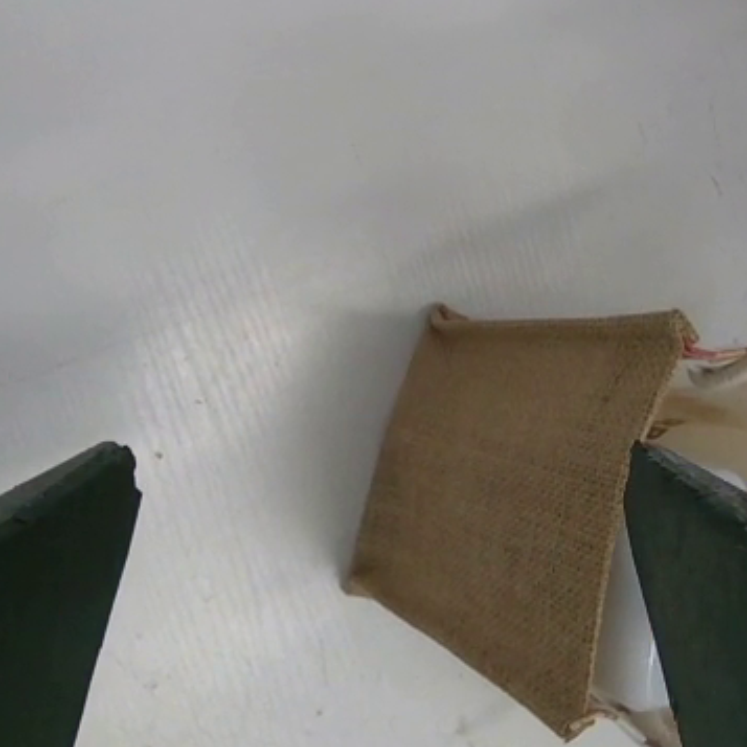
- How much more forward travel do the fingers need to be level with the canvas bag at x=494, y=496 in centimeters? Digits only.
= 7.2
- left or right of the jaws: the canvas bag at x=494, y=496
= right
